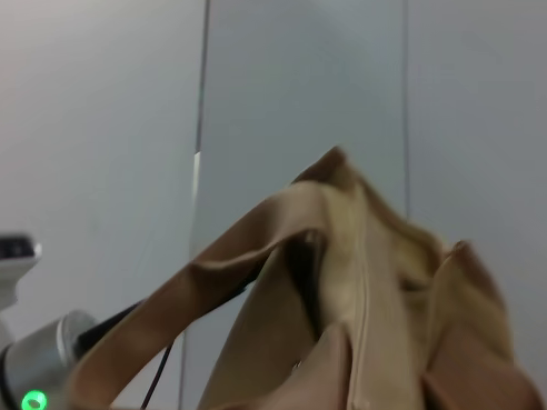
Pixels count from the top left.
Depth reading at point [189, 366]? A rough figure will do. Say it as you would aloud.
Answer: One hundred centimetres
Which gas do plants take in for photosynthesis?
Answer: Carbon dioxide
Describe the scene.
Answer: A piece of brown and tan fabric is bunched up in the foreground, with folds and a raised peak. Behind it is a plain pale grey surface divided by vertical seams. At the left edge there is part of a silver and black robotic device with a glowing green ring.
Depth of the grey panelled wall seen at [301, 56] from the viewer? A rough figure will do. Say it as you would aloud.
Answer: Ninety-six centimetres
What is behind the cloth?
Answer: A pale panelled surface is behind the cloth.
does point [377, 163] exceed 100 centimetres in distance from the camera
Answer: Nope
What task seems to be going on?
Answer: A robot seems to be handling a piece of fabric.
